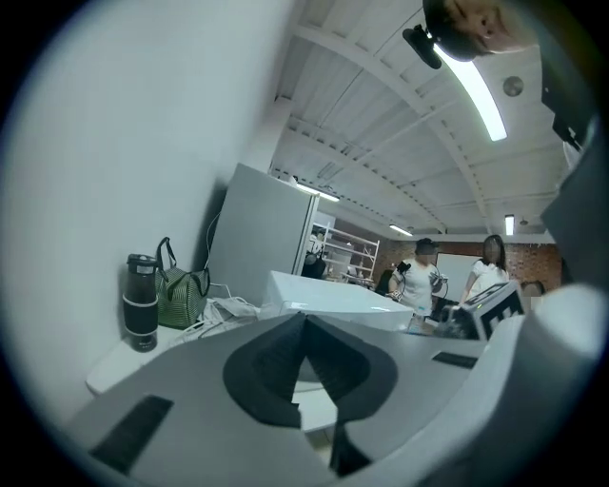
Depth-wise, which is further back, the point at 238,141 or the point at 304,156? point at 304,156
What distance is there between the point at 347,143 and the point at 365,116 (meters)? Number only. 0.67
Tell me the distance from the viewpoint to the point at 311,300. Measure in meters. Number only. 0.34
Does the point at 195,311 fall at a range of less than 0.9m from the camera? Answer yes or no. Yes
Determine the distance from the point at 358,170 to the point at 195,311. Measure in meters. Number only. 3.27
